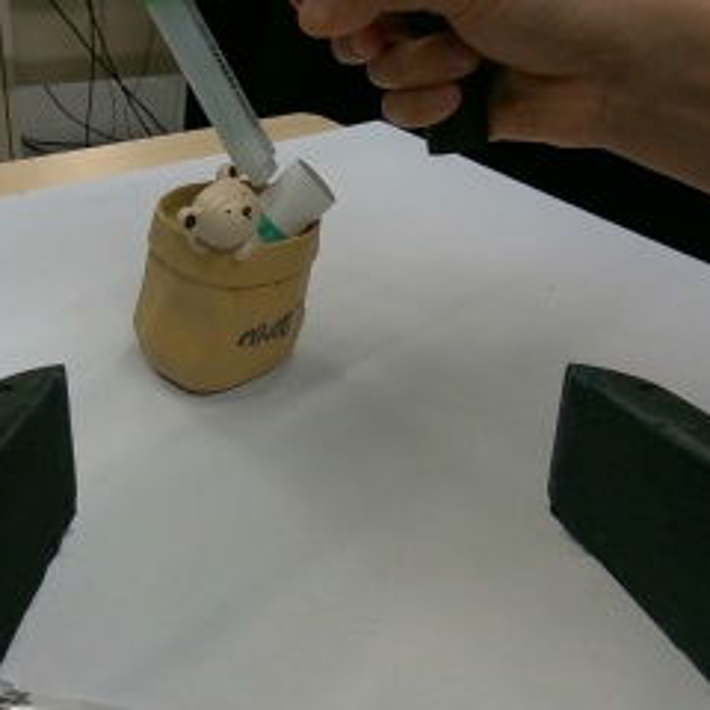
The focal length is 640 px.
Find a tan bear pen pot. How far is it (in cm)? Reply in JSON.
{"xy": [217, 318], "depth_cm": 27.8}
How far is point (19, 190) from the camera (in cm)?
48.4
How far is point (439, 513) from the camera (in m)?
0.27
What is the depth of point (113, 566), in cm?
22.7
